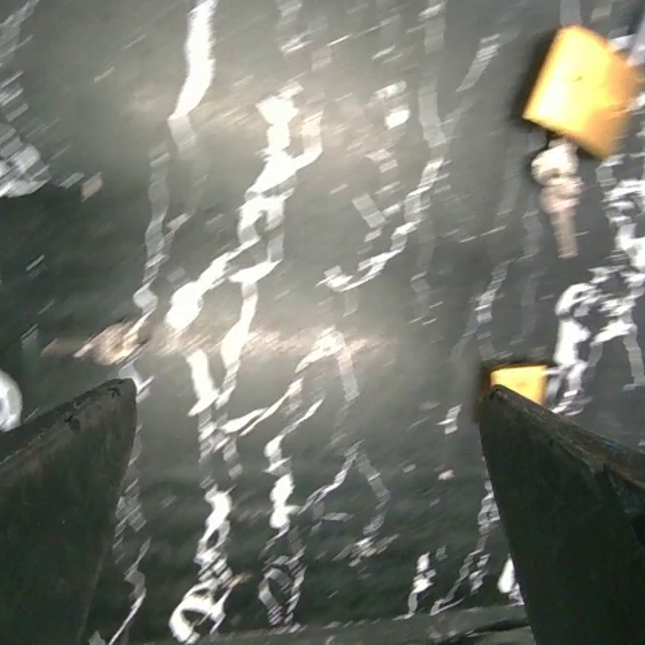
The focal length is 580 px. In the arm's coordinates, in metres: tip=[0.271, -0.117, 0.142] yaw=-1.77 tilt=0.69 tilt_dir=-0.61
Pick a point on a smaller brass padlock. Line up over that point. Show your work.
Smaller brass padlock: pixel (587, 86)
Where the gripper would land: (223, 299)
Offset right in the picture ~ 0.179 m
Offset up in the picture ~ 0.098 m
Picture right, in the arm's axes = (cos(yaw), sin(yaw)) = (cos(-1.77), sin(-1.77)) = (-0.198, -0.980)
Picture up, in the arm's axes = (-sin(yaw), cos(yaw)) = (0.980, -0.198)
Move = offset right * picture right + offset up * picture up = 0.179 * (-0.198, -0.980) + 0.098 * (0.980, -0.198) = (0.061, -0.195) m
New position = tip + move = (0.271, -0.117) + (0.061, -0.195) = (0.332, -0.312) m
Length of the move = sqrt(0.061**2 + (-0.195)**2) = 0.204 m
Lined up to begin with (within 0.02 m)? 0.204 >= 0.02, so no
